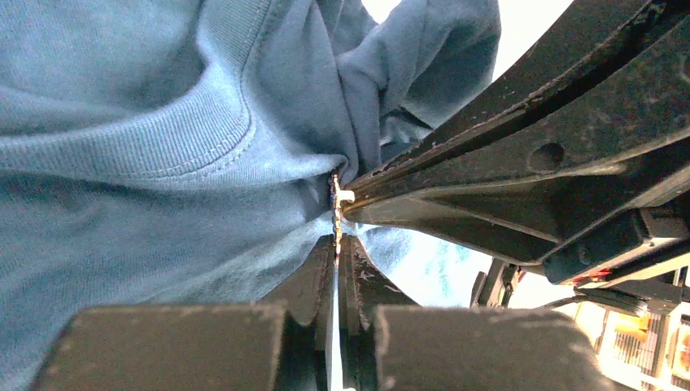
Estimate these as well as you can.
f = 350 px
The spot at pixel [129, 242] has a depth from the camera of 10 cm.
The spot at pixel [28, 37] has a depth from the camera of 8 cm.
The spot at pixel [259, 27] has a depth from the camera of 12 cm.
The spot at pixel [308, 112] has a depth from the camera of 13 cm.
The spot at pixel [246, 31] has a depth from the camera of 11 cm.
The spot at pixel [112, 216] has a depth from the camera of 10 cm.
